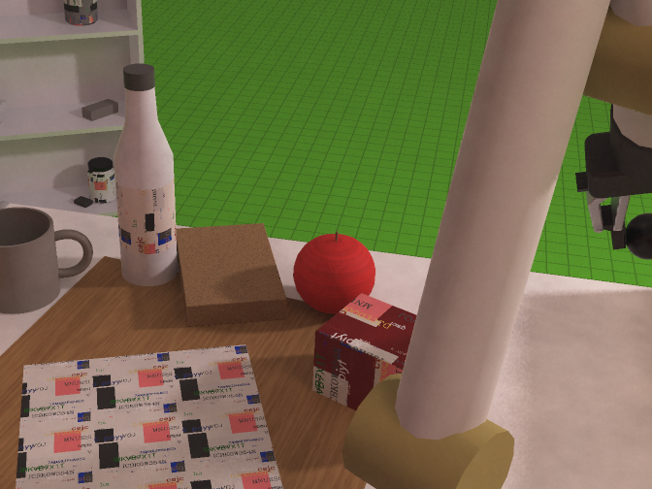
Estimate depth: the ball at 649,236. [cm] Reply in plain English.
Answer:
The camera is 81.7cm from the ball at 649,236.
Estimate depth: the bottle at 145,185. [cm] Reply in plain English.
Answer:
The camera is 96.2cm from the bottle at 145,185.
Estimate depth: the mug at 22,265. [cm] Reply in plain English.
Answer:
The camera is 94.3cm from the mug at 22,265.
Estimate depth: the box at 229,276. [cm] Reply in plain English.
Answer:
The camera is 100.0cm from the box at 229,276.
Estimate depth: the point at 153,212. [cm] Reply in plain English.
Answer:
The camera is 98.0cm from the point at 153,212.
Estimate depth: the point at 87,126. [cm] Reply in plain English.
Answer:
The camera is 245.4cm from the point at 87,126.
Identify the one closer to the camera: the point at 426,481 or the point at 289,277. Reply in plain English.
Answer:
The point at 426,481 is closer.
